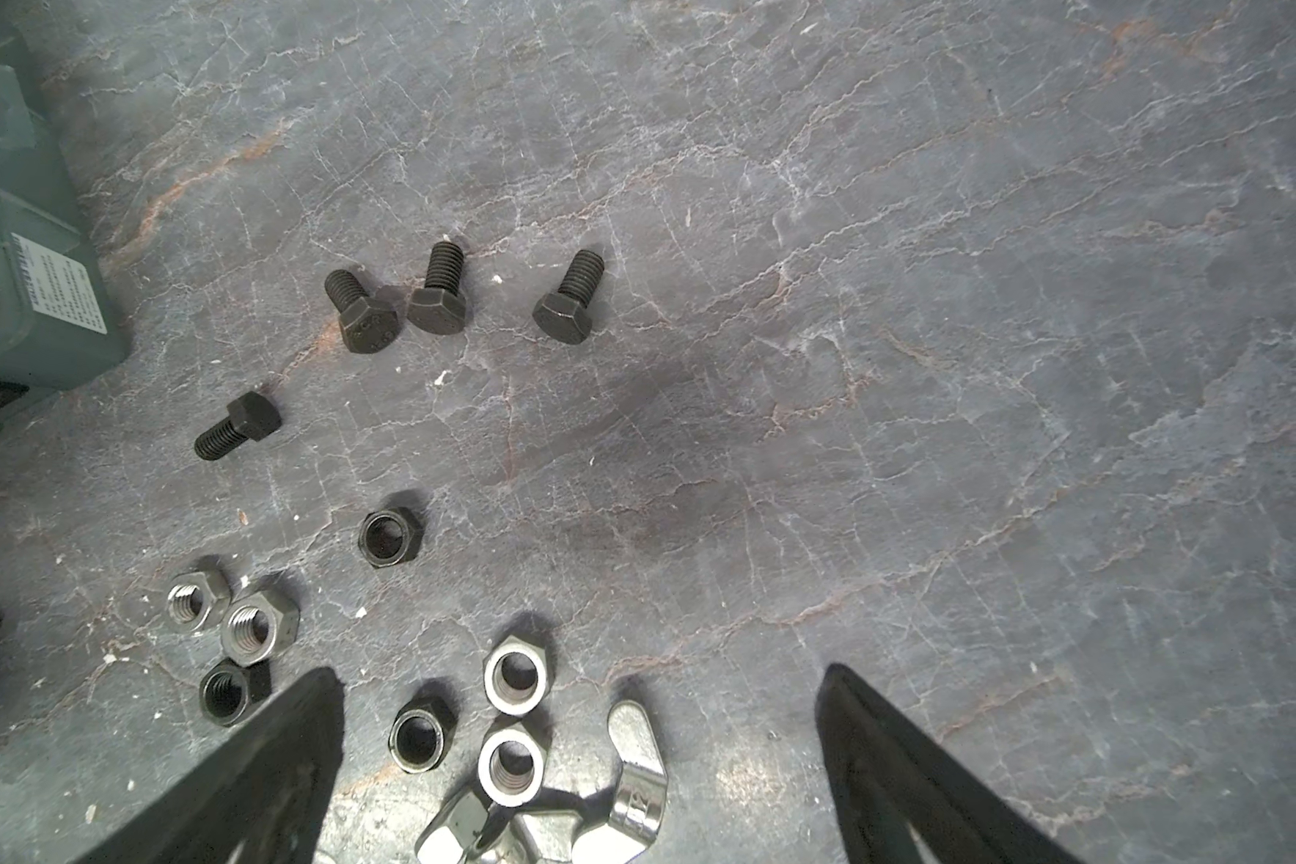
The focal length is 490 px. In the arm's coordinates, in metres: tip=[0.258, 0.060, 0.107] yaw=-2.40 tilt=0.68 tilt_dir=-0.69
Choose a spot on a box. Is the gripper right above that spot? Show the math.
Box: pixel (1, 266)
Where the gripper would land: (602, 615)
Gap right in the image ≈ -0.218 m
Gap up in the image ≈ 0.121 m
Image right, in the arm's axes = (cos(yaw), sin(yaw)) = (cos(-2.40), sin(-2.40)) = (-0.737, -0.675)
Image up, in the arm's axes = (-sin(yaw), cos(yaw)) = (0.675, -0.737)
Move = gap right × image right + gap up × image up = -0.218 × (-0.737, -0.675) + 0.121 × (0.675, -0.737) = (0.242, 0.058) m
New position = tip + move = (0.258, 0.060) + (0.242, 0.058) = (0.500, 0.118) m
Length of the move = √(0.242² + 0.058²) = 0.249 m
Lined up (within 0.02 m)? 0.249 ≥ 0.02, so no
